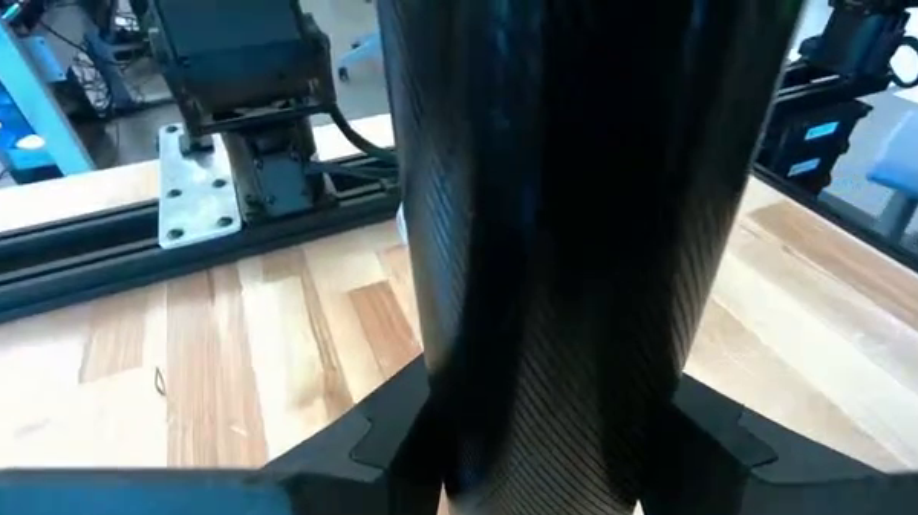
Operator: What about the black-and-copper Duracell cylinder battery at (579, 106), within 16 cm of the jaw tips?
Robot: Yes
